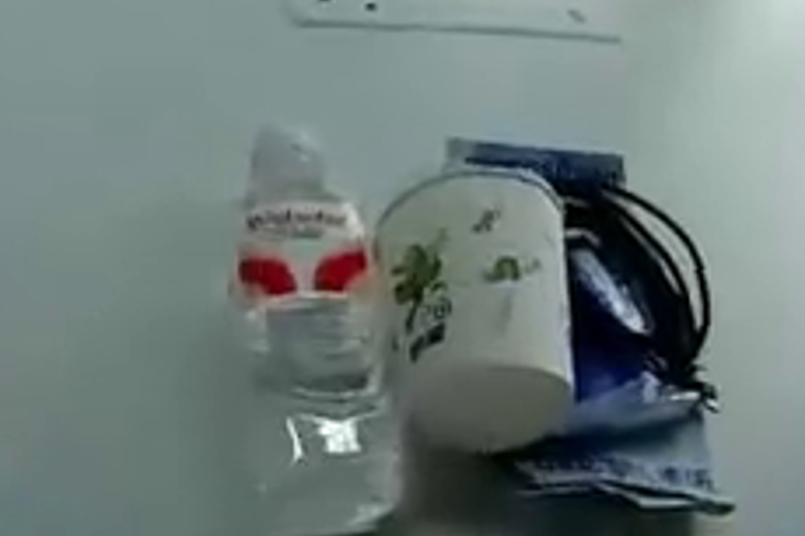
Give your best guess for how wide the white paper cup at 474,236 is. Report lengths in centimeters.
Around 5.8 centimeters.
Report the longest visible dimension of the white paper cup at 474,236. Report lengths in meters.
Around 0.096 meters.
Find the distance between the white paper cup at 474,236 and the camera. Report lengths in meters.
Around 0.239 meters.
